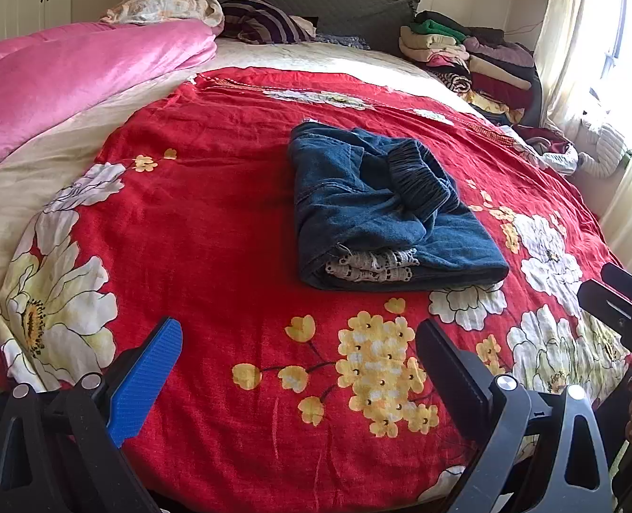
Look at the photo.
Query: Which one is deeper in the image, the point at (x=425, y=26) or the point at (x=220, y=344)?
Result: the point at (x=425, y=26)
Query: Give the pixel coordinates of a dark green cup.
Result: The camera can't see the dark green cup from here.
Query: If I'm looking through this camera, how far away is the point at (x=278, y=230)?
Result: approx. 0.226 m
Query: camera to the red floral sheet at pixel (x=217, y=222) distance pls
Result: approx. 0.220 m
